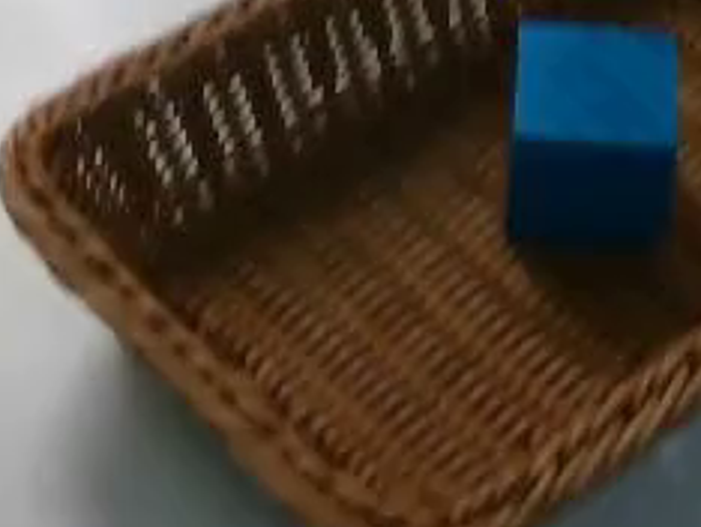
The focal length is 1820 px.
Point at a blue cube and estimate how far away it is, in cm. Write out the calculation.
Location: (594, 118)
Opposite edges: (589, 245), (600, 27)
Apparent size = √((600 - 589)² + (245 - 27)²) = 218 px
Physical size ≈ 6.9 cm
Distance from the camera = focal length · physical size / apparent size = 1820 · 6.9 / 218 = 57.6 cm
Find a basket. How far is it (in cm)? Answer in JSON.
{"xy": [268, 193], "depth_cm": 58.9}
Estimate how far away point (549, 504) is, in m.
0.45
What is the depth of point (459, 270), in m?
0.57
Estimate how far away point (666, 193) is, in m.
0.56
